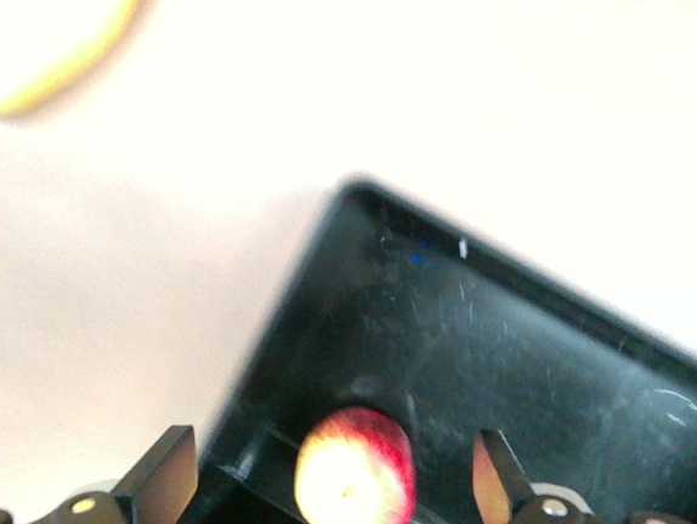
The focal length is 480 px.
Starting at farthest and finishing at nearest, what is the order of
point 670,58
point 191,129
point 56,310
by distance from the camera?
point 56,310 > point 191,129 > point 670,58

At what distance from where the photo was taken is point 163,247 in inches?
13.42

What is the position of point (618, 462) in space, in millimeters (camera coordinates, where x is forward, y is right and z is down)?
(292, 173, 128)

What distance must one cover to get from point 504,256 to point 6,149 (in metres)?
0.36

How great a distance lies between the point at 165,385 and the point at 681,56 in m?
0.40

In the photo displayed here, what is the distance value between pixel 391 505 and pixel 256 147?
0.24 meters

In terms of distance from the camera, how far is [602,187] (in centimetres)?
28.8

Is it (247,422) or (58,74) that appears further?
(58,74)

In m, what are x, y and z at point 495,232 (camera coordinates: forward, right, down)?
(0.301, 0.094, -0.019)

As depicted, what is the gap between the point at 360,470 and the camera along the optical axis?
254 mm

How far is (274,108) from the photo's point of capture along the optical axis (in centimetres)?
32.2

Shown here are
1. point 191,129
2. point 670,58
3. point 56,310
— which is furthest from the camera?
point 56,310

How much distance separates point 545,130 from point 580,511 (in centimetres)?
24.6

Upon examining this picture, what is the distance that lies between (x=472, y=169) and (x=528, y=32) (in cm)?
9.0

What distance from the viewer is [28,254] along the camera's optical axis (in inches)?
14.16

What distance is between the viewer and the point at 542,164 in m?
0.29

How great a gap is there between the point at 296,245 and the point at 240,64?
0.13 meters

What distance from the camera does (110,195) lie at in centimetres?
34.6

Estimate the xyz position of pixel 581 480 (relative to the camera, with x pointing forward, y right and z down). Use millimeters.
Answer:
(296, 151, 141)

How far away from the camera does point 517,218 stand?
29.8 centimetres

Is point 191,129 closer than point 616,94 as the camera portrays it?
No

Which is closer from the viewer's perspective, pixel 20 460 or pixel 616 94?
pixel 616 94

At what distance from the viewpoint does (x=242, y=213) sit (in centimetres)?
32.9
